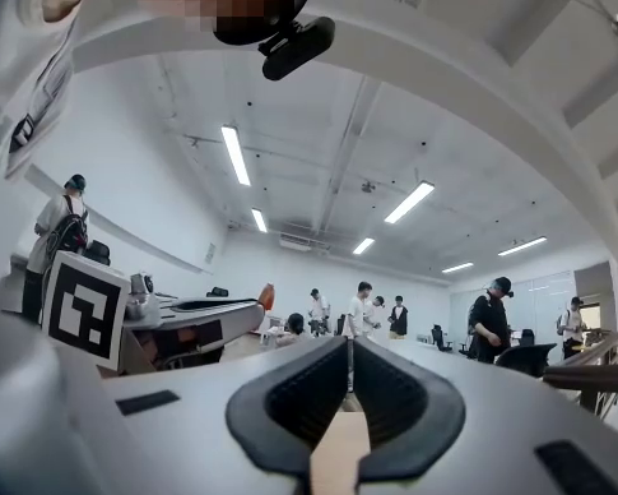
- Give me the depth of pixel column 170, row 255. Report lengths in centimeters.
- about 412.6 centimeters
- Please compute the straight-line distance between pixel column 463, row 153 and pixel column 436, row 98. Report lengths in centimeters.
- about 233.9 centimeters
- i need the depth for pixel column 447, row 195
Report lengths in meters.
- about 3.040 meters
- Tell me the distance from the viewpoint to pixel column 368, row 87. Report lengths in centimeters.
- about 170.5 centimeters
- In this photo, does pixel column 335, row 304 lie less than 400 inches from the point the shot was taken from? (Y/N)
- Y
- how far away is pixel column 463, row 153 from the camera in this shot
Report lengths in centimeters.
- about 211.7 centimeters
